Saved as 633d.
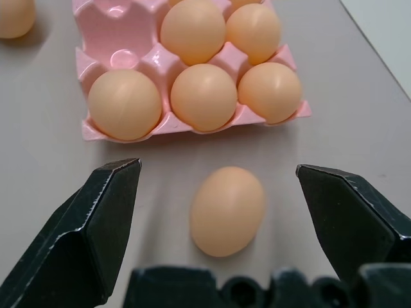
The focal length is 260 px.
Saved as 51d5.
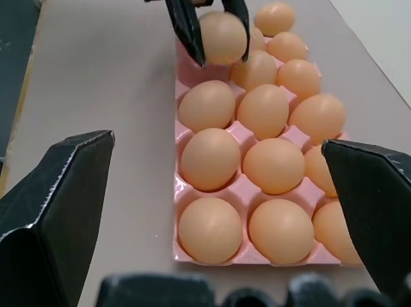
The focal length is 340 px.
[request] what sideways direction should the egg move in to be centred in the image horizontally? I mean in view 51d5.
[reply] left
